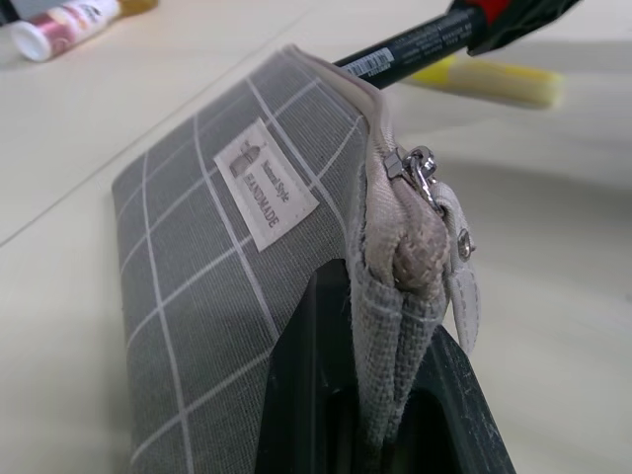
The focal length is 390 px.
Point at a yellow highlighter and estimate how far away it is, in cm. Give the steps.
Pixel: (529, 86)
Edge pixels: (484, 96), (490, 61)
Size in pixels = √((490 − 484)² + (96 − 61)²) = 36 px
Real size ≈ 2.4 cm
Distance from the camera = focal length × real size ÷ size in pixels = 390 × 2.4 ÷ 36 = 26.0 cm
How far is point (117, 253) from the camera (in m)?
0.21
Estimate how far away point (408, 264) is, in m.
0.06
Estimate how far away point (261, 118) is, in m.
0.16
